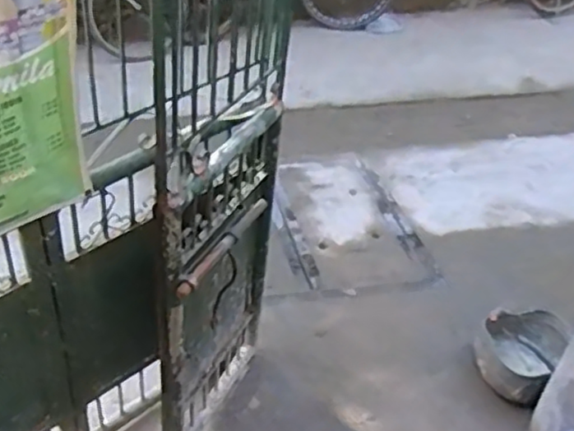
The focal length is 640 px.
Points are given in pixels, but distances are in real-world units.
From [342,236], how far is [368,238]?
10.3 centimetres

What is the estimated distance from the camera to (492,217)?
2737 millimetres

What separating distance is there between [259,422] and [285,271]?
61.6cm

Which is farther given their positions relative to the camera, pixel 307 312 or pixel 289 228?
pixel 289 228

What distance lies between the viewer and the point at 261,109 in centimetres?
154.9

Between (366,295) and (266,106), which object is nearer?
(266,106)

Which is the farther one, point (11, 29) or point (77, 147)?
point (77, 147)

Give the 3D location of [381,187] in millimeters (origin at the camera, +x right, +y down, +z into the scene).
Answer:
(387, -117, 2843)

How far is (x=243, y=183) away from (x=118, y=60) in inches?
19.74

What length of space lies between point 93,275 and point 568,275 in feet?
5.571

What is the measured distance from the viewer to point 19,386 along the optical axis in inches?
57.76

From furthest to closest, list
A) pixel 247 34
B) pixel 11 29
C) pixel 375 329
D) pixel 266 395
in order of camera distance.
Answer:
pixel 375 329 → pixel 266 395 → pixel 247 34 → pixel 11 29

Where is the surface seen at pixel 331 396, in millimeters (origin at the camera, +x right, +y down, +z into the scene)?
(131, 562, 2052)

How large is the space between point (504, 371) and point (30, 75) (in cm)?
163.8

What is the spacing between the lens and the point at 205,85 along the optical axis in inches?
52.92

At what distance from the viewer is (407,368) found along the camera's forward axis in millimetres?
2139

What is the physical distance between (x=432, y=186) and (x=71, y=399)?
1.779 m

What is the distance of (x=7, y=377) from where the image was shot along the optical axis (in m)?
1.426

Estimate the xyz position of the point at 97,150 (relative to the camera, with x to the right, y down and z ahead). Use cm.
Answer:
(-40.1, -14.0, 132.0)

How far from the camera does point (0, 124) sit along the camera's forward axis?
108.6 cm

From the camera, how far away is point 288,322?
88.07 inches

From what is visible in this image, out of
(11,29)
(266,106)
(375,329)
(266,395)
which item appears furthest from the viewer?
(375,329)

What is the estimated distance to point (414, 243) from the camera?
104.05 inches
